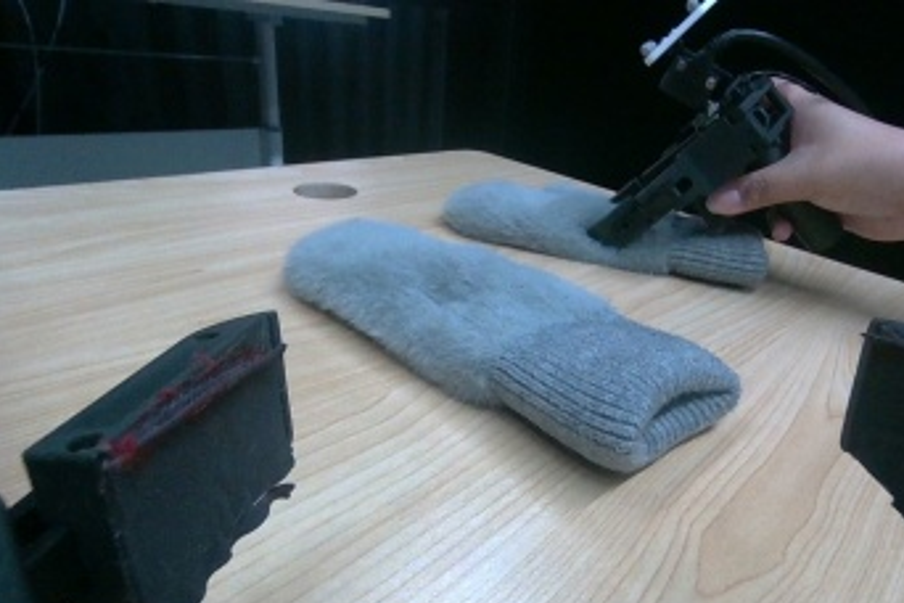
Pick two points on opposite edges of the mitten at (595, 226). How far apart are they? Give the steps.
Actual size ≈ 21.3 cm
Opposite edges: (451, 196), (766, 262)
Size in pixels = √((766 − 451)² + (262 − 196)²) = 322 px
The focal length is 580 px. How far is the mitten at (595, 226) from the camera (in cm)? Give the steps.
Depth = focal length × actual size ÷ size in pixels = 580 × 21.3 ÷ 322 = 38.4 cm
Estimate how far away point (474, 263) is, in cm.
28.3
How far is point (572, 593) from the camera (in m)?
0.153
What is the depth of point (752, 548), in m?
0.174
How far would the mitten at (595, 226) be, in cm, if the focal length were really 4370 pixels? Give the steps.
Depth = focal length × actual size ÷ size in pixels = 4370 × 21.3 ÷ 322 = 289.1 cm
